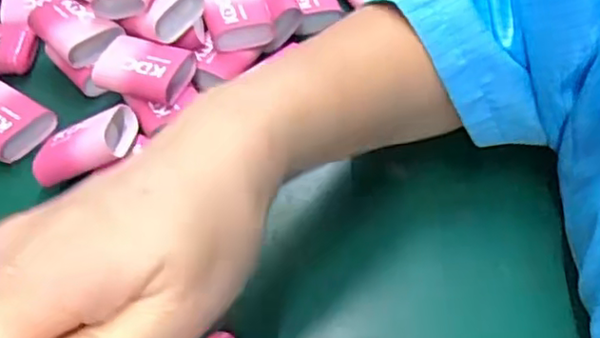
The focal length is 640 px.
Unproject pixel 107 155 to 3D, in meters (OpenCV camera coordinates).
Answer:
(-0.086, -0.006, 0.295)

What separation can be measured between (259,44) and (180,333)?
21.6cm

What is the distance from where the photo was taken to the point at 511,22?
0.28 m

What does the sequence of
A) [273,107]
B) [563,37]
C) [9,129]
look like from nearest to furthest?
[273,107] → [563,37] → [9,129]

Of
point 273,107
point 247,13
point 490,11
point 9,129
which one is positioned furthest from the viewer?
point 247,13

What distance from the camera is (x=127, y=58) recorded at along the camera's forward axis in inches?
13.07

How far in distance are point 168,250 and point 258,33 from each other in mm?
203

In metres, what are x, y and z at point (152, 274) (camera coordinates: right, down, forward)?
(-0.040, 0.028, 0.177)

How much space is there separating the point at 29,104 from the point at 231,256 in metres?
0.20

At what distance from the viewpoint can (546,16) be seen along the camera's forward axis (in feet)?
0.83

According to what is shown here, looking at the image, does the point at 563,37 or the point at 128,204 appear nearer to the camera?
the point at 128,204

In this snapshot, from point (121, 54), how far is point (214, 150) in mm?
154

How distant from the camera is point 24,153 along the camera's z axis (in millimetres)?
329

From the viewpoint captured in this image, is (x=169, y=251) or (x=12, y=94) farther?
(x=12, y=94)

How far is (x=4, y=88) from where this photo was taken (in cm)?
34.4

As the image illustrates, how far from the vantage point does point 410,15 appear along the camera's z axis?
263 mm

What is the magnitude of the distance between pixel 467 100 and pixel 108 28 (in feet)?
0.63

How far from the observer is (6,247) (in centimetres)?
17.7

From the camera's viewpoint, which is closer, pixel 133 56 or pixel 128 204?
pixel 128 204

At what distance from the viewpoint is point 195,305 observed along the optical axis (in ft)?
0.59

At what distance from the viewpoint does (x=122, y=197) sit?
0.616 feet

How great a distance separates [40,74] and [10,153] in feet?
0.20

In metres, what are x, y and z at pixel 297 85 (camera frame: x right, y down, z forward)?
(-0.001, -0.029, 0.227)
